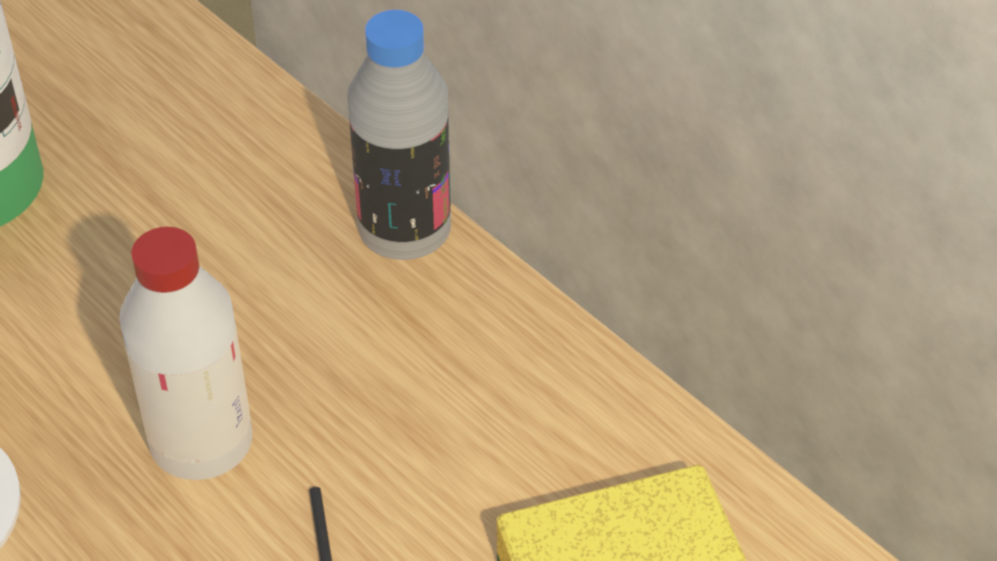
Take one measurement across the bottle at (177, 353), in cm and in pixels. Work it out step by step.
Actual size: about 5.2 cm
Edges: (129, 363), (237, 342)
Size in the image = sqrt((237 - 129)^2 + (363 - 342)^2) = 110 px
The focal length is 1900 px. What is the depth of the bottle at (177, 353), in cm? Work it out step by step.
Depth = focal length * actual size / size in the image = 1900 * 5.2 / 110 = 89.8 cm
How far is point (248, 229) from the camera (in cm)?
109.0
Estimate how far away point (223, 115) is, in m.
1.150
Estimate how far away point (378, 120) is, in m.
0.996
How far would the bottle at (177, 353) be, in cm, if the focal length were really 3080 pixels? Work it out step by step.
Depth = focal length * actual size / size in the image = 3080 * 5.2 / 110 = 145.6 cm
